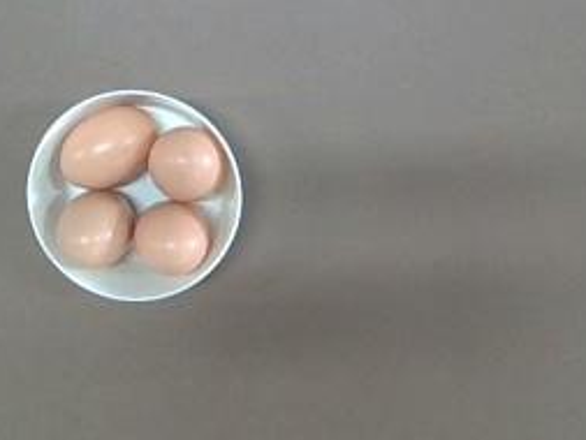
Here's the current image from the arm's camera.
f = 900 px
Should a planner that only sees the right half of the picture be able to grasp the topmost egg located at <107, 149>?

no

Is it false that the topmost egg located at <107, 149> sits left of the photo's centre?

no

